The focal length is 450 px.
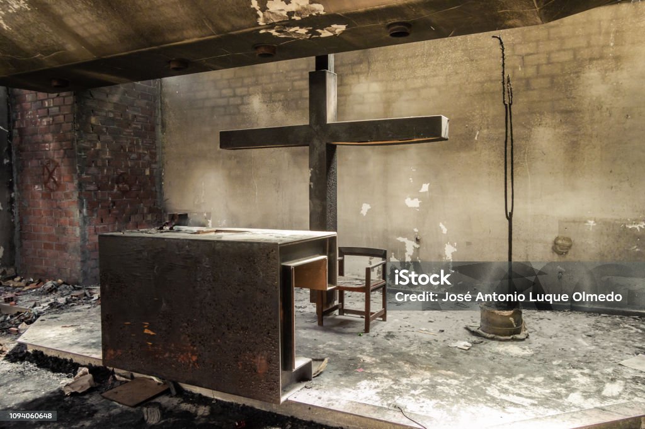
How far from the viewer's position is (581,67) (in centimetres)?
464

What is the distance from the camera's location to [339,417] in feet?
8.73

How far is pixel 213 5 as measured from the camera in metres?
2.98

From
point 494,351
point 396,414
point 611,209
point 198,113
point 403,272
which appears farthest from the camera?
point 198,113

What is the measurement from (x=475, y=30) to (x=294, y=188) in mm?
3421

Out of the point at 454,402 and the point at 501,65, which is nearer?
the point at 454,402

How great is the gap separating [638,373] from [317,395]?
2.29 meters

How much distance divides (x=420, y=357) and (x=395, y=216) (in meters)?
2.29

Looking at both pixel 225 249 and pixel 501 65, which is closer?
pixel 225 249

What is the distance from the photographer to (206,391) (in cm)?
313

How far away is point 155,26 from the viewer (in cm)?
327

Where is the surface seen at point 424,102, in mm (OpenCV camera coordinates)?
(1199, -1322, 5328)

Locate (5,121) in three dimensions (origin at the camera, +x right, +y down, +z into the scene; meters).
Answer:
(-4.42, -1.29, 6.29)

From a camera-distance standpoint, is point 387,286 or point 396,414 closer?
point 396,414

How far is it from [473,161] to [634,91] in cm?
164

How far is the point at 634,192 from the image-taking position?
454cm

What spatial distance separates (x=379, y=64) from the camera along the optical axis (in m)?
5.54

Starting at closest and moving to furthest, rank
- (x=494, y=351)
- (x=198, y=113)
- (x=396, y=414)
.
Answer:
(x=396, y=414) < (x=494, y=351) < (x=198, y=113)

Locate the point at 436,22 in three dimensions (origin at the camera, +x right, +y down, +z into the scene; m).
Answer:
(0.74, -1.26, 2.96)

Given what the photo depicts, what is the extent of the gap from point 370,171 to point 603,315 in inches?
116

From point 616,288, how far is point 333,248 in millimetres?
3224

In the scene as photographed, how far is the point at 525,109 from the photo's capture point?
4.89m

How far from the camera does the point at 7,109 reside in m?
6.29
